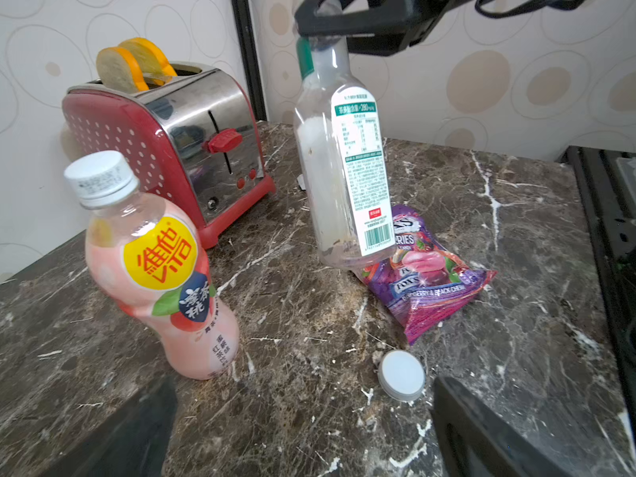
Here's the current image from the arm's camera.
In image terms, the vertical direction the yellow-red label near column 160, row 255 must move to reach the white cap near column 102, row 177 is up.
Which way the yellow-red label near column 160, row 255 moves to reach the green label near column 351, row 108, left or right in the image: right.
With respect to the white cap near column 102, row 177, the green label near column 351, row 108 is positioned to the right in the frame.
